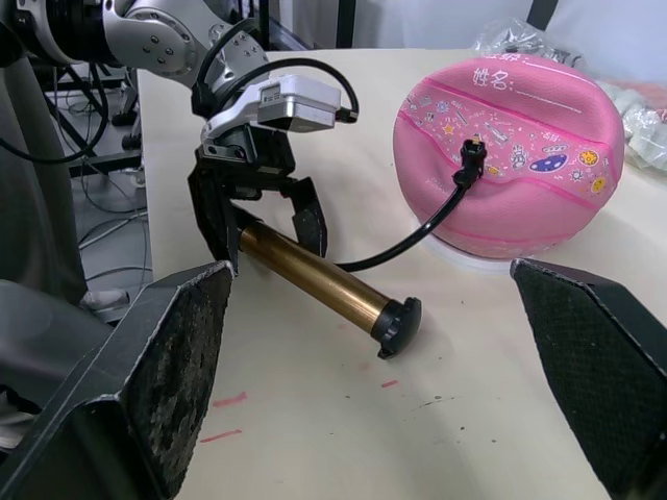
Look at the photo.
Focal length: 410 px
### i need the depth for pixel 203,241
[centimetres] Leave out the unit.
34.3

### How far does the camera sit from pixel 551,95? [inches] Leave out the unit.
11.6

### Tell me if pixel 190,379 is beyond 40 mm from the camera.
Yes

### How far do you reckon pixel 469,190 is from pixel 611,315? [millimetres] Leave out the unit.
240

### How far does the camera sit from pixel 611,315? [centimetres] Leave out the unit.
6.6

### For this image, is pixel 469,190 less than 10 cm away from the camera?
No

